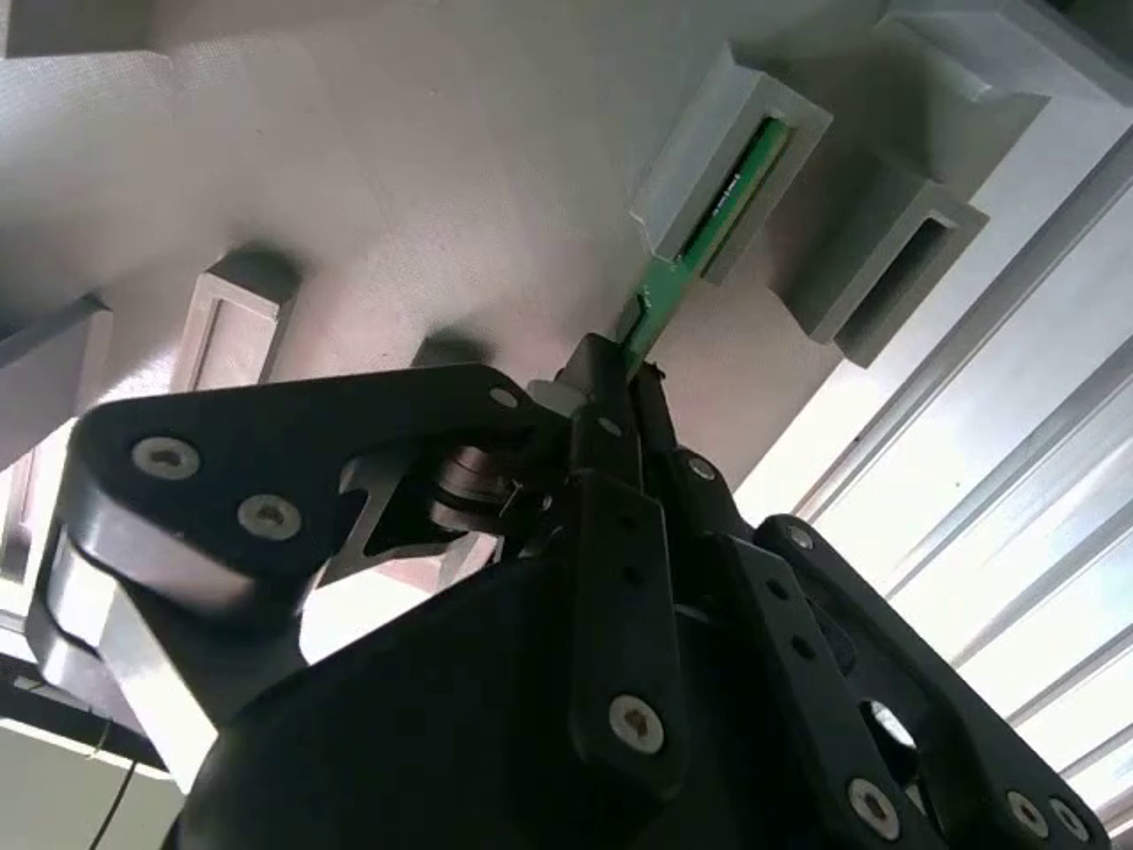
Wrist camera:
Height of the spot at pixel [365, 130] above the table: 0.0 in
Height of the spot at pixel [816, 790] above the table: 4.5 in
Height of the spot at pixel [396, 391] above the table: 2.3 in
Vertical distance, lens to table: 6.0 in
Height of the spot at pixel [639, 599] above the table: 3.6 in
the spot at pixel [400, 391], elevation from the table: 2.3 in
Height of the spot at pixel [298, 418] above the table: 2.9 in
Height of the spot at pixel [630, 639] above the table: 3.9 in
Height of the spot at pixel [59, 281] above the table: 0.0 in
